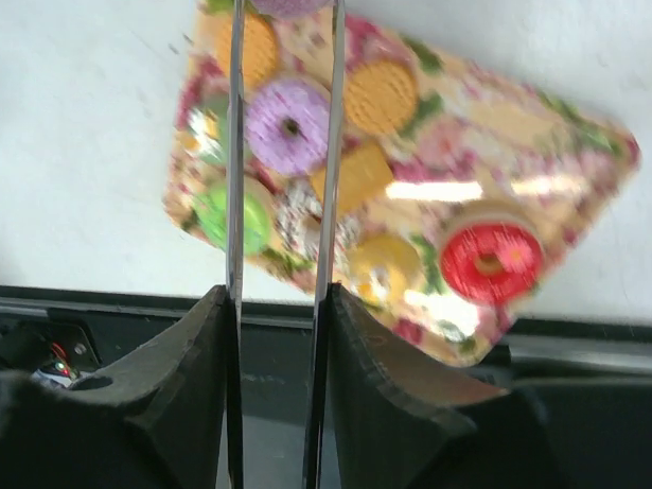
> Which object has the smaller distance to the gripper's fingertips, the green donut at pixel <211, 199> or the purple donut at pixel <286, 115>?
purple donut
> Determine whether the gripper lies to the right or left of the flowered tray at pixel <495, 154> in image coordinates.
left
